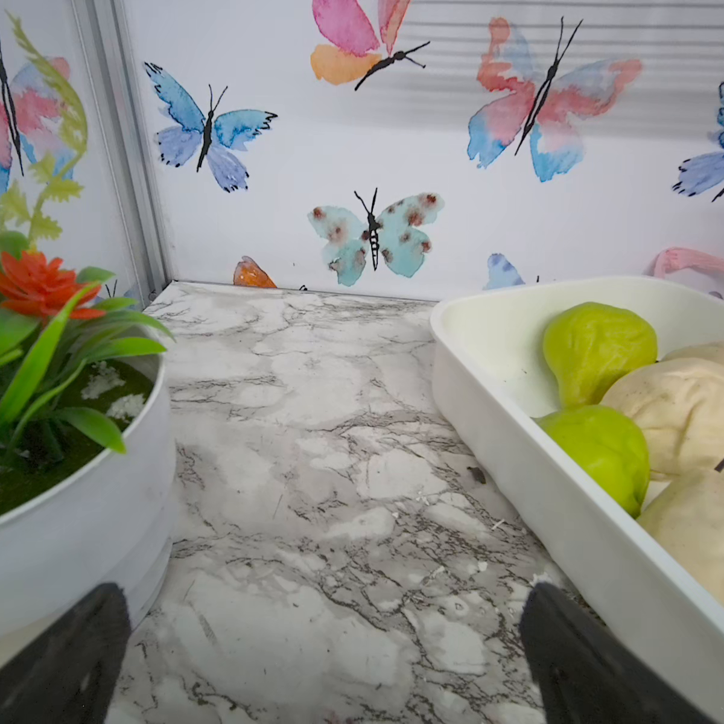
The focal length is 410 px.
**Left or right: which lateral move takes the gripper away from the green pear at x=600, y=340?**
left

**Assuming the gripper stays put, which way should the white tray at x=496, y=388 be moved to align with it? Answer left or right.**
left

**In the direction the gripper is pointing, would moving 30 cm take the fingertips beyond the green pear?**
Yes

